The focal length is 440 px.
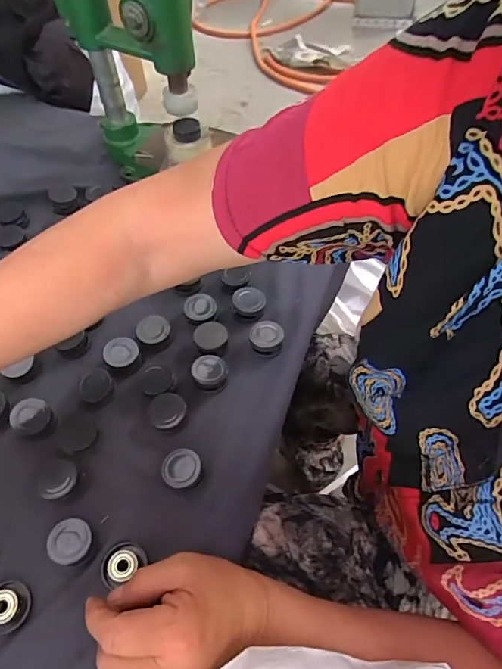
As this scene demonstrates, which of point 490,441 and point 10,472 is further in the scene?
point 10,472

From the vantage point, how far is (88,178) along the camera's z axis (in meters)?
0.59

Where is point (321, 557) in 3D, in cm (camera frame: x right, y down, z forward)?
(6.0, 19.0, 36.7)

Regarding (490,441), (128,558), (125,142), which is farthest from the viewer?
(125,142)

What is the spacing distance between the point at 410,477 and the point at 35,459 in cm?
31.5

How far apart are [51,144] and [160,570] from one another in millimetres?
596

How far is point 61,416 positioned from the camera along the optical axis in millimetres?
392

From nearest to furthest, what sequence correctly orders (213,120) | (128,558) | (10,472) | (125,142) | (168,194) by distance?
(168,194), (128,558), (10,472), (125,142), (213,120)

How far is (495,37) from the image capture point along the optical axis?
183mm

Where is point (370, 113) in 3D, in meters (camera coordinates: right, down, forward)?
(0.057, -0.105, 0.222)

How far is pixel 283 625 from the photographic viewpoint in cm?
28.7

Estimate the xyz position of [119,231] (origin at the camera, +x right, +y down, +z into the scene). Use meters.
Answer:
(-0.084, -0.065, 0.287)

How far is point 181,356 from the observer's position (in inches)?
17.05

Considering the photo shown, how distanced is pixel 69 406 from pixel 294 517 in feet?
0.74

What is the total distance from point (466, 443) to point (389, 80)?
0.666ft

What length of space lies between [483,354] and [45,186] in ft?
1.83

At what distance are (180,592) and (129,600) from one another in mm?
38

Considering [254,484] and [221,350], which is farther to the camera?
[221,350]

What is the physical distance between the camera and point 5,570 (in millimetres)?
325

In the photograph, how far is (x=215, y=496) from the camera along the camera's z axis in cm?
36.2

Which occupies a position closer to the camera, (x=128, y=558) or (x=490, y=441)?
(x=490, y=441)

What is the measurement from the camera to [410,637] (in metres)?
0.29

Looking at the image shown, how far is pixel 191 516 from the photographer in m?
0.35
